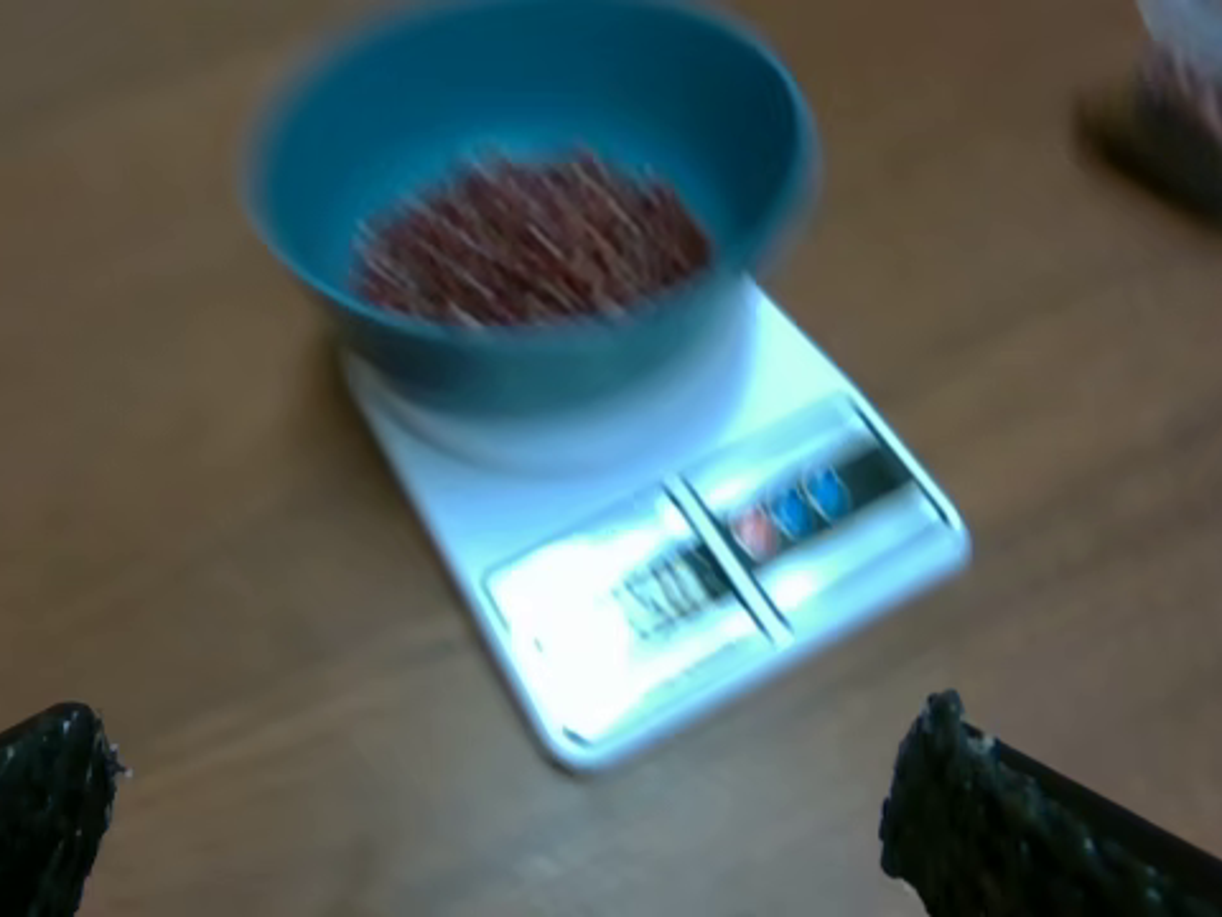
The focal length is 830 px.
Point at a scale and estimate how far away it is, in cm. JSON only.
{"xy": [683, 526], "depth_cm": 26.5}
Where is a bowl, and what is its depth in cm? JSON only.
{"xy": [632, 77], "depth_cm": 30.2}
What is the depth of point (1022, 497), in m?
0.285
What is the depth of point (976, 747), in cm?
8.2
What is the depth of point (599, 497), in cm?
27.0
